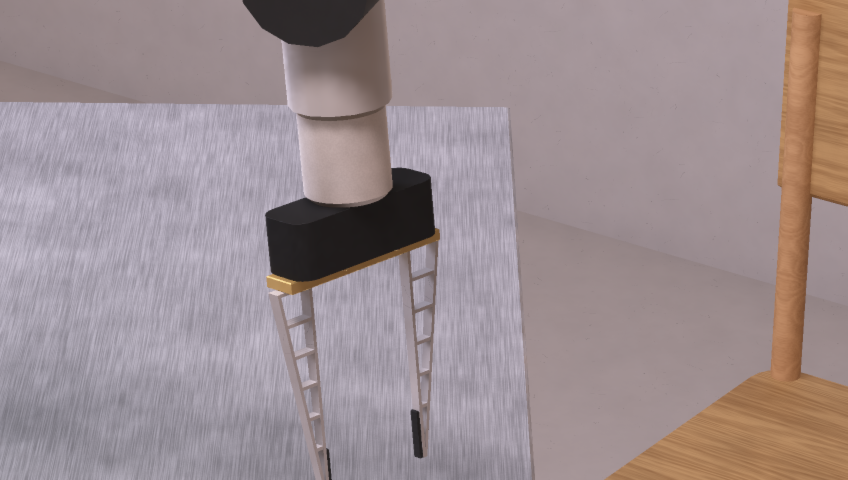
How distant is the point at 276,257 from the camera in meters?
1.545

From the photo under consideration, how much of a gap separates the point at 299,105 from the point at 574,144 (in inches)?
115.87

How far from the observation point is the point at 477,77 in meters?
4.524

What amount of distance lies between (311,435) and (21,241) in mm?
588

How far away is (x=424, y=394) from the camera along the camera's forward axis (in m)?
1.623

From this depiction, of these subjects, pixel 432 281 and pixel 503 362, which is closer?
pixel 432 281

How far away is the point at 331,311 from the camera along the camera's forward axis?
2026 millimetres

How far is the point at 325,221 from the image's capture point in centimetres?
153.6

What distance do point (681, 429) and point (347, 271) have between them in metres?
1.429

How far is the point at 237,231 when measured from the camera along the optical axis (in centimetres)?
213.5

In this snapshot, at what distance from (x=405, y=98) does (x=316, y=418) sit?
305.1cm

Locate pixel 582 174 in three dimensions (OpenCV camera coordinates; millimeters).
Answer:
(216, -89, 4472)

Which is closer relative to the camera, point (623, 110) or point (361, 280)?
point (361, 280)

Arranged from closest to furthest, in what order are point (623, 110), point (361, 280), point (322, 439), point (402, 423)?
point (322, 439) < point (402, 423) < point (361, 280) < point (623, 110)

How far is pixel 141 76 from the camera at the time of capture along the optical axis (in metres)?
4.899

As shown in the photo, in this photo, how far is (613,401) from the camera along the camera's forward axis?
4.026 meters

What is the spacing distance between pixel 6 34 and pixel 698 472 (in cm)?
238.8

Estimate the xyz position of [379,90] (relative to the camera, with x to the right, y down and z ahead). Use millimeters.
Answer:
(-21, -70, 1531)

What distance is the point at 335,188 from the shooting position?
1.541 m

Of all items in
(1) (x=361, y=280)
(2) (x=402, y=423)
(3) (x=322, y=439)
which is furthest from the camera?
(1) (x=361, y=280)

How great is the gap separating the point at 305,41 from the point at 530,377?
8.521 ft

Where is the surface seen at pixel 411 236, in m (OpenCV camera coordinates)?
(-0.006, -0.002, 1.575)

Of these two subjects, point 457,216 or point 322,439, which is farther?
point 457,216
